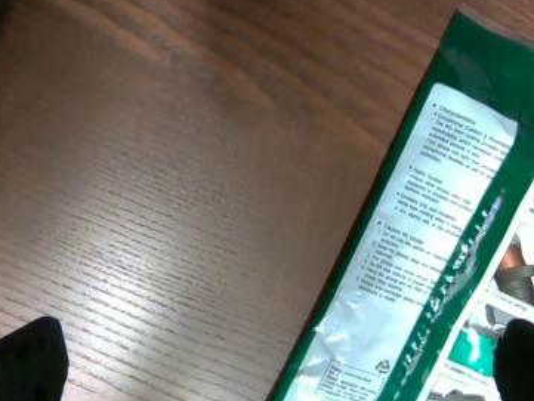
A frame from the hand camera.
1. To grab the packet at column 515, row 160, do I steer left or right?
right
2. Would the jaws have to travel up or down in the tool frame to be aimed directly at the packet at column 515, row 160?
down
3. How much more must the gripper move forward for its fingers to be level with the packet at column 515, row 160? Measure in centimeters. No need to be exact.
16cm
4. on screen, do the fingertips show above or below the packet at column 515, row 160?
below
